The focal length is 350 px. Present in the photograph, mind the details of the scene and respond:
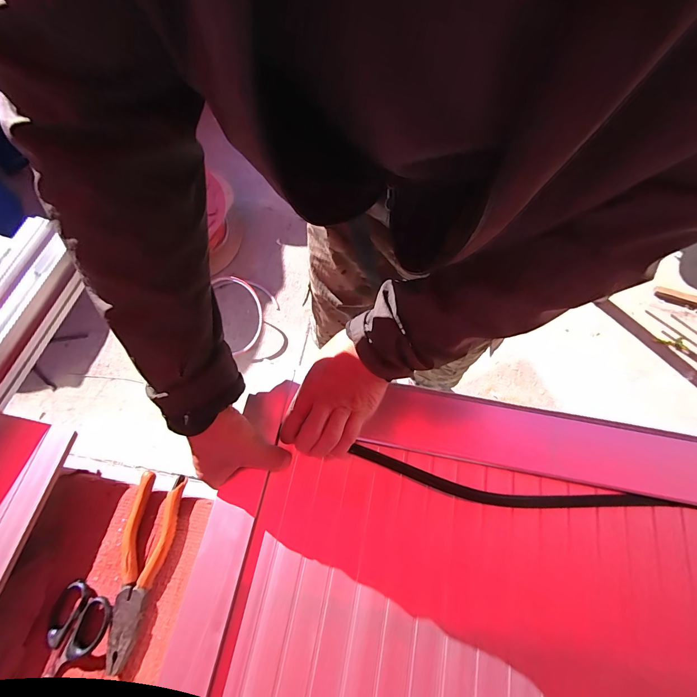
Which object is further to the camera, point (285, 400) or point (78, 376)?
point (78, 376)

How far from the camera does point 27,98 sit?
0.195 metres

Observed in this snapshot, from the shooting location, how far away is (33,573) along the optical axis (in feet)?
1.166

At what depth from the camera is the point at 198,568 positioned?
33.7 centimetres

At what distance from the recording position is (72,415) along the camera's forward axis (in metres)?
1.172

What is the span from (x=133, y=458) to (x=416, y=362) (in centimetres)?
108.4

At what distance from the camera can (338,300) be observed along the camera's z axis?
0.611m

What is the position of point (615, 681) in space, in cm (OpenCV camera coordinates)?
(24.0, 29.9, 31.8)

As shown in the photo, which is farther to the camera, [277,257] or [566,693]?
[277,257]

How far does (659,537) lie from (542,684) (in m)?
0.184

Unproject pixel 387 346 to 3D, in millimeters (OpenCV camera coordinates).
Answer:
(37, -2, 331)

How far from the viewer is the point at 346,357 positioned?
370mm

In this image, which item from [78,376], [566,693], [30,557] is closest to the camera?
[566,693]

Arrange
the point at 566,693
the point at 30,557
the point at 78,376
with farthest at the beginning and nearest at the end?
the point at 78,376, the point at 30,557, the point at 566,693

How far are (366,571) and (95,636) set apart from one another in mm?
261

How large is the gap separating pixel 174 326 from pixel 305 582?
268 mm

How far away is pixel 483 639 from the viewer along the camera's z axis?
32.4cm

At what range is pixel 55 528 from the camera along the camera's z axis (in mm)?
373

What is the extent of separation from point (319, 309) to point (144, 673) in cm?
53.1

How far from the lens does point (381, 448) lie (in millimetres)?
390

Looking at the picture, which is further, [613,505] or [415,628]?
[613,505]

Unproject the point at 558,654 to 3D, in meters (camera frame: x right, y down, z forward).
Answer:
(0.191, 0.278, 0.322)

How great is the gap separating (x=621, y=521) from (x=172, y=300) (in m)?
0.477
